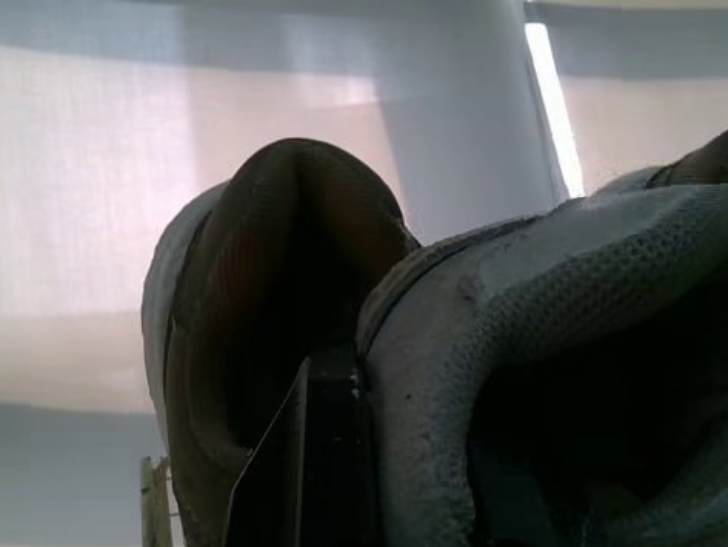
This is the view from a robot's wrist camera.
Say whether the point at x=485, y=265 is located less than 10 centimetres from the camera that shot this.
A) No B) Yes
B
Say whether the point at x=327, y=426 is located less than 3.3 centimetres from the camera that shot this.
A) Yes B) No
B
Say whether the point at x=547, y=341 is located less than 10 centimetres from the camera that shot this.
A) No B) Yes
B
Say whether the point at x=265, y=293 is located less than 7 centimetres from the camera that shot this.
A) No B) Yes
A
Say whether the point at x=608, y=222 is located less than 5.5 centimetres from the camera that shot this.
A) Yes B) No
B
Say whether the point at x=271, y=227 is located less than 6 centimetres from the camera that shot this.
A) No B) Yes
A
